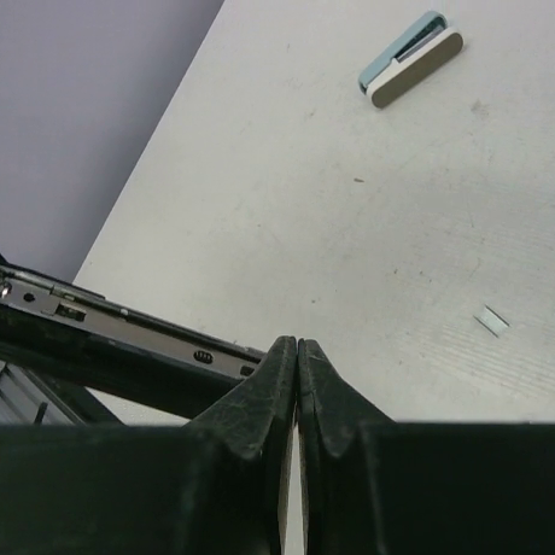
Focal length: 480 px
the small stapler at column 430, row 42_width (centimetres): 4.8
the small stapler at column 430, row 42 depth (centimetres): 45.7
